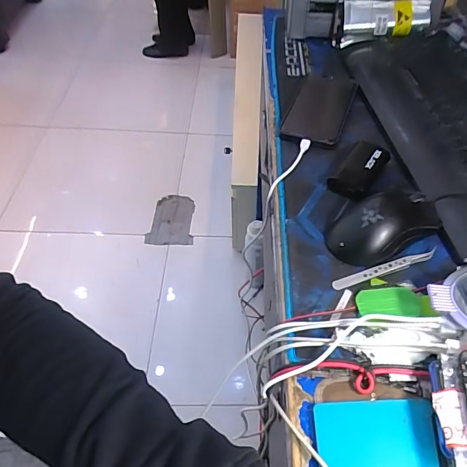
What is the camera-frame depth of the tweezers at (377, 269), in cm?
40.6
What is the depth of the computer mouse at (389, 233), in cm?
42.7
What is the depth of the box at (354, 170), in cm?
48.7
